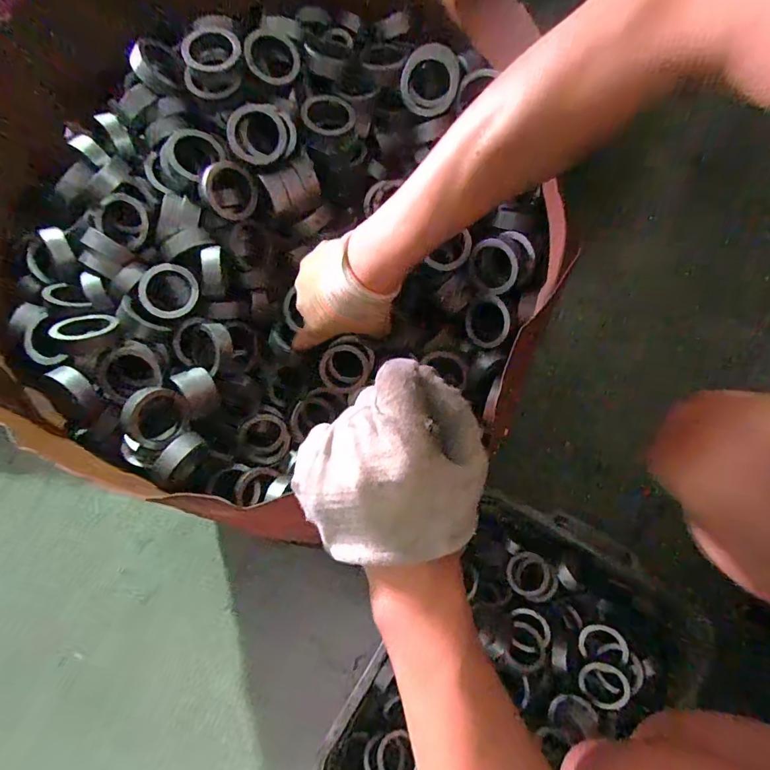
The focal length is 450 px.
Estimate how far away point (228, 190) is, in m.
0.435
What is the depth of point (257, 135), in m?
0.425
